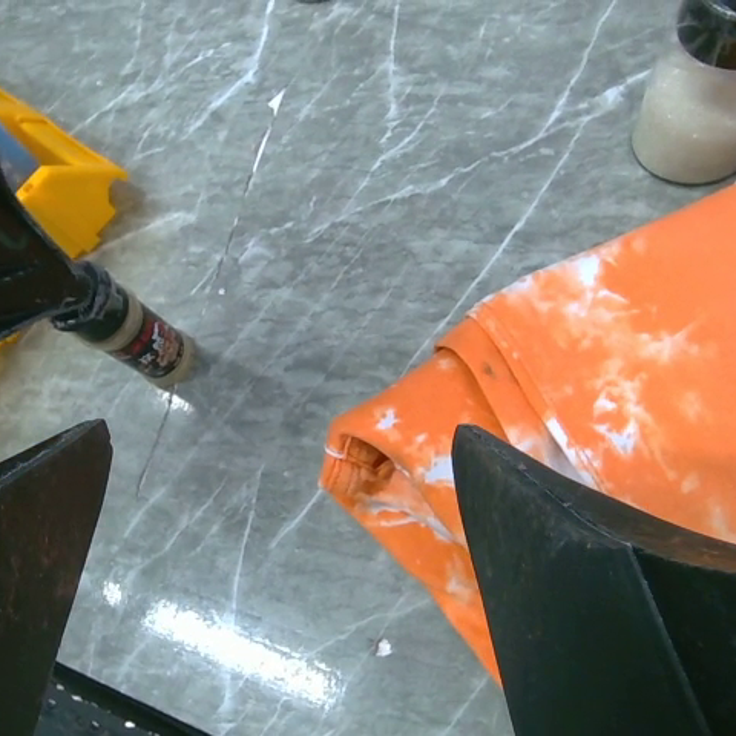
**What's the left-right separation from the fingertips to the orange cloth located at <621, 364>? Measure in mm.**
Roughly 163 millimeters right.

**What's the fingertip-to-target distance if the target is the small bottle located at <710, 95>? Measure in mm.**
294 millimeters from the fingertips.

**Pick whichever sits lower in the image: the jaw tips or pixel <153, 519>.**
Pixel <153, 519> is lower in the image.

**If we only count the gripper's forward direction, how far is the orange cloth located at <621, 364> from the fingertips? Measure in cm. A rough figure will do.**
Estimated 11 centimeters.

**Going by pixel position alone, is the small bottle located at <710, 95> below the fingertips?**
No.

